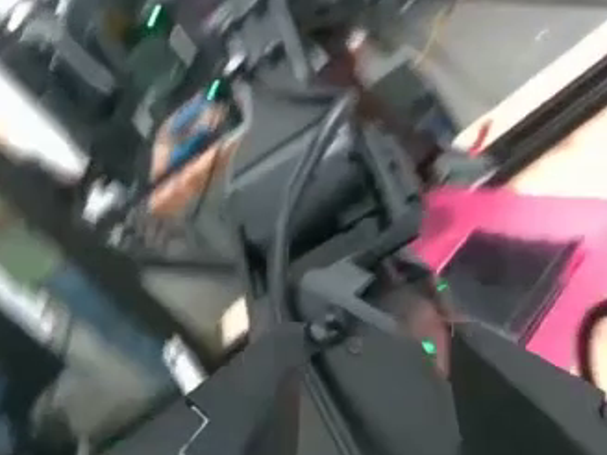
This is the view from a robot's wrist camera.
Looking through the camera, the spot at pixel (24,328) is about 3237 millimeters away.
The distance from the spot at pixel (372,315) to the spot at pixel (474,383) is 89 millimeters.
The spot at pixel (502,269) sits 610 millimeters from the camera.
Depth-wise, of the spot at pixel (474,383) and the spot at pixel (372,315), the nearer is the spot at pixel (474,383).
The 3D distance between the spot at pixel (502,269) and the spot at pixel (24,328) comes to 3158 millimeters.
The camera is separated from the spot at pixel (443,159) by 766 millimeters.
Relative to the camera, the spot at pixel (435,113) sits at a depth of 2058 millimeters.
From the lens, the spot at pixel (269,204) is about 255 millimeters away.
